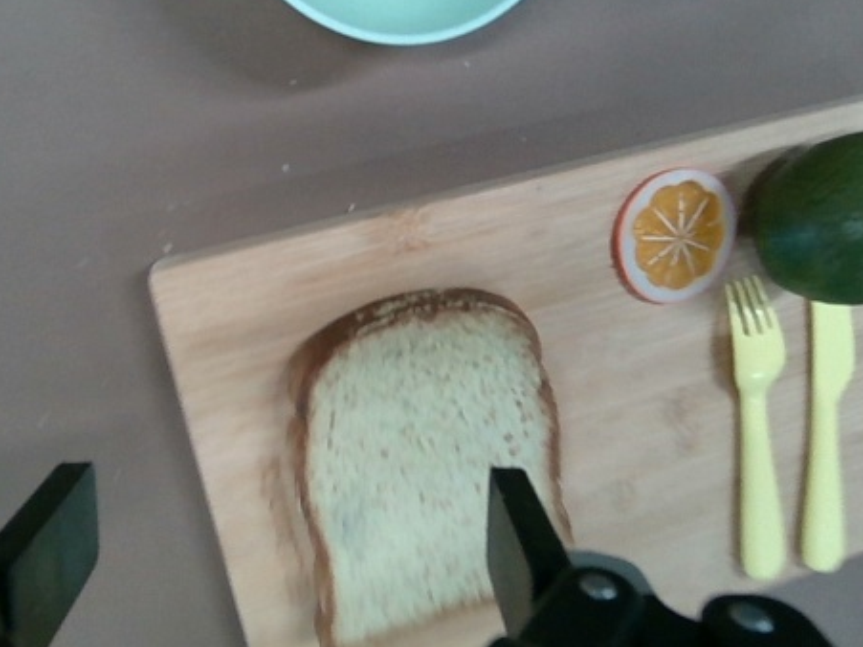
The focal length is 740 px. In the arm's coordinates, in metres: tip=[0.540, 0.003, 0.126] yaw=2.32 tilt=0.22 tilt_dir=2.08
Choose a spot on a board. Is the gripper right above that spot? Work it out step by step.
Board: at (287, 531)
Spot straight below the gripper: (244, 324)
Gap right in the picture: about 0.014 m
Gap up in the picture: about -0.092 m
Picture right, in the arm's axes = (cos(yaw), sin(yaw)) = (cos(2.32), sin(2.32)) = (-0.681, 0.732)
Picture up, in the arm's axes = (-sin(yaw), cos(yaw)) = (-0.732, -0.681)
Move = gap right * picture right + gap up * picture up = 0.014 * (-0.681, 0.732) + (-0.092) * (-0.732, -0.681) = (0.058, 0.073) m
Goal = tip + move = (0.540, 0.003) + (0.058, 0.073) = (0.598, 0.076) m
Length of the move = sqrt(0.058^2 + 0.073^2) = 0.093 m
Lined up (within 0.02 m)? 0.093 >= 0.02, so no
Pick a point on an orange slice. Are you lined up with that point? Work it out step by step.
Orange slice: at (672, 236)
Spot straight below the gripper: (244, 324)
Gap right in the picture: about 0.181 m
Gap up in the picture: about 0.026 m
Picture right, in the arm's axes = (cos(yaw), sin(yaw)) = (cos(2.32), sin(2.32)) = (-0.681, 0.732)
Picture up, in the arm's axes = (-sin(yaw), cos(yaw)) = (-0.732, -0.681)
Move = gap right * picture right + gap up * picture up = 0.181 * (-0.681, 0.732) + 0.026 * (-0.732, -0.681) = (-0.142, 0.115) m
Goal = tip + move = (0.540, 0.003) + (-0.142, 0.115) = (0.398, 0.118) m
Length of the move = sqrt((-0.142)^2 + 0.115^2) = 0.183 m
Lined up (within 0.02 m)? 0.183 >= 0.02, so no
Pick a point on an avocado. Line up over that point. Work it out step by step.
Avocado: at (858, 213)
Spot straight below the gripper: (244, 324)
Gap right in the picture: about 0.222 m
Gap up in the picture: about 0.041 m
Picture right, in the arm's axes = (cos(yaw), sin(yaw)) = (cos(2.32), sin(2.32)) = (-0.681, 0.732)
Picture up, in the arm's axes = (-sin(yaw), cos(yaw)) = (-0.732, -0.681)
Move = gap right * picture right + gap up * picture up = 0.222 * (-0.681, 0.732) + 0.041 * (-0.732, -0.681) = (-0.181, 0.135) m
Goal = tip + move = (0.540, 0.003) + (-0.181, 0.135) = (0.359, 0.138) m
Length of the move = sqrt((-0.181)^2 + 0.135^2) = 0.226 m
Already lined up (within 0.02 m)? 0.226 >= 0.02, so no
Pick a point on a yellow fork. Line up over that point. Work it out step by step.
Yellow fork: at (762, 429)
Spot straight below the gripper: (244, 324)
Gap right in the picture: about 0.238 m
Gap up in the picture: about -0.071 m
Picture right, in the arm's axes = (cos(yaw), sin(yaw)) = (cos(2.32), sin(2.32)) = (-0.681, 0.732)
Picture up, in the arm's axes = (-sin(yaw), cos(yaw)) = (-0.732, -0.681)
Move = gap right * picture right + gap up * picture up = 0.238 * (-0.681, 0.732) + (-0.071) * (-0.732, -0.681) = (-0.110, 0.223) m
Goal = tip + move = (0.540, 0.003) + (-0.110, 0.223) = (0.430, 0.226) m
Length of the move = sqrt((-0.110)^2 + 0.223^2) = 0.249 m
Already lined up (within 0.02 m)? 0.249 >= 0.02, so no
